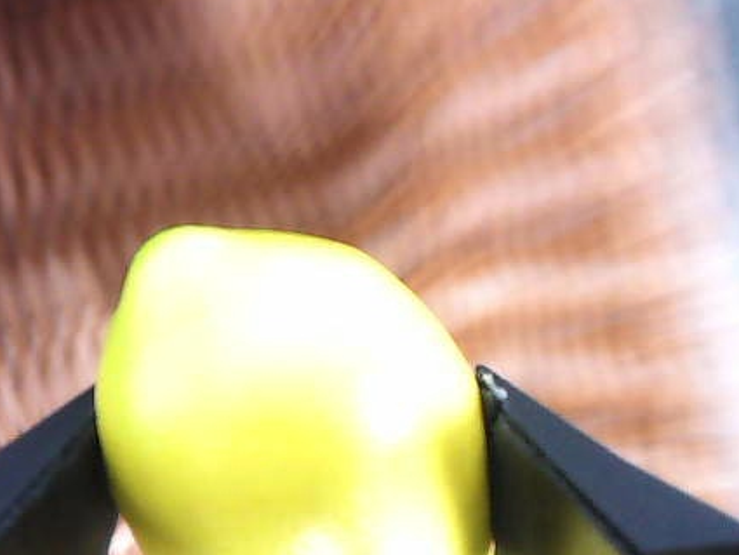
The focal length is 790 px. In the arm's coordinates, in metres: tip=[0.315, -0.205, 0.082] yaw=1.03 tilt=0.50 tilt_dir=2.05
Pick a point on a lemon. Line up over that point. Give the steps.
Lemon: pixel (296, 434)
Spot straight below the gripper: (299, 395)
Gap right in the image ≈ -0.011 m
Gap up in the image ≈ 0.001 m
Image right, in the arm's axes = (cos(yaw), sin(yaw)) = (cos(1.03), sin(1.03)) = (0.515, 0.857)
Image up, in the arm's axes = (-sin(yaw), cos(yaw)) = (-0.857, 0.515)
Move = gap right × image right + gap up × image up = -0.011 × (0.515, 0.857) + 0.001 × (-0.857, 0.515) = (-0.007, -0.009) m
Goal = tip + move = (0.315, -0.205) + (-0.007, -0.009) = (0.308, -0.214) m
Length of the move = √((-0.007)² + (-0.009)²) = 0.011 m
Already lined up (within 0.02 m)? 0.011 < 0.02, so yes
